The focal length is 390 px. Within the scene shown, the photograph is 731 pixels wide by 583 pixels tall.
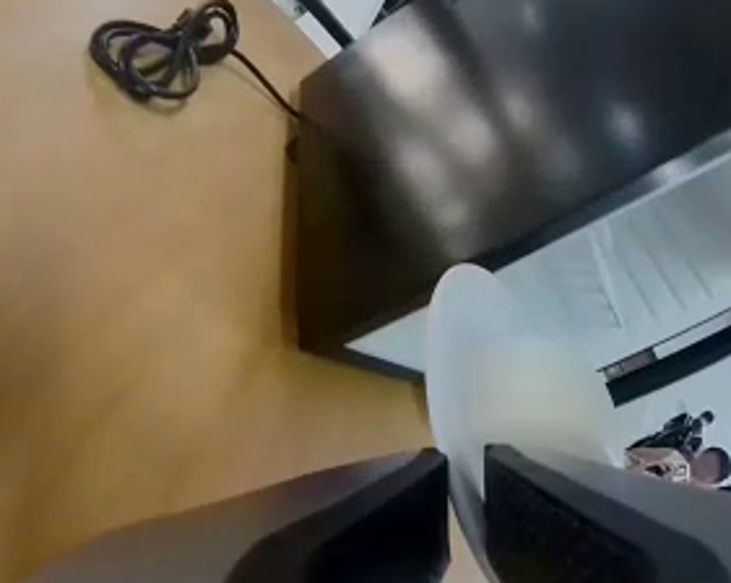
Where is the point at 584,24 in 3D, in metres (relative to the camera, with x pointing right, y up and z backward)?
(0.138, 0.180, -0.203)

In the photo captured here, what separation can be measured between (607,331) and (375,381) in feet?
1.048

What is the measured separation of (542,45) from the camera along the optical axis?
0.219 m

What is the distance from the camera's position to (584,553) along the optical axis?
0.061 m

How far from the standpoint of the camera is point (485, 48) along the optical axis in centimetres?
25.2

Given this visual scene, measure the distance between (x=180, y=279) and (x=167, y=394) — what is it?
0.239 ft

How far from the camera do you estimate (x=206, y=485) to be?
20.7 cm

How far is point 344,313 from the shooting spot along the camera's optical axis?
24.8 centimetres

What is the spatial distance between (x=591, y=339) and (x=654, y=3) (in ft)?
1.350

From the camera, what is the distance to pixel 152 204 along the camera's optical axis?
25.2 centimetres

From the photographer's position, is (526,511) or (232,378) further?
(232,378)

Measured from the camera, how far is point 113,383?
0.627 feet

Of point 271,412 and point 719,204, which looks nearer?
point 271,412

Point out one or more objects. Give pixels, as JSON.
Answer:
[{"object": "white plate", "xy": [469, 357]}]

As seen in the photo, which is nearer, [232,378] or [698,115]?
[698,115]

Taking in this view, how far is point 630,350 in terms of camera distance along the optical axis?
43.2 cm

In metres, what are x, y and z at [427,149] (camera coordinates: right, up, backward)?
(0.039, 0.095, -0.252)

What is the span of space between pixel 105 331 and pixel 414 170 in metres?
0.203
